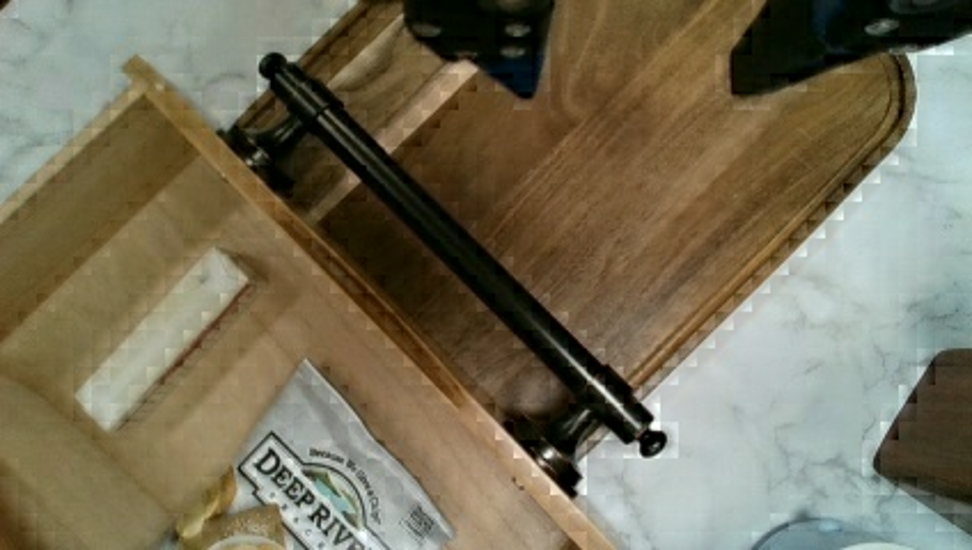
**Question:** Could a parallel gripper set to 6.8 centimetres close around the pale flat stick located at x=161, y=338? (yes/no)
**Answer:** Yes.

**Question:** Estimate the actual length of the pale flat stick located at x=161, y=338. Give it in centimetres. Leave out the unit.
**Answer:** 11.3

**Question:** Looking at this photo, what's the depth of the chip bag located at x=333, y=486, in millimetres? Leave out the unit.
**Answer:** 386

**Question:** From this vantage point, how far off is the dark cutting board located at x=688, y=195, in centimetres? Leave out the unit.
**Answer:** 44.5

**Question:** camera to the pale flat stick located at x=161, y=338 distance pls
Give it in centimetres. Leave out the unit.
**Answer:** 39.4

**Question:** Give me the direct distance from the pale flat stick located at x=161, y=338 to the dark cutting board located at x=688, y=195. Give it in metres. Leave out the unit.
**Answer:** 0.322

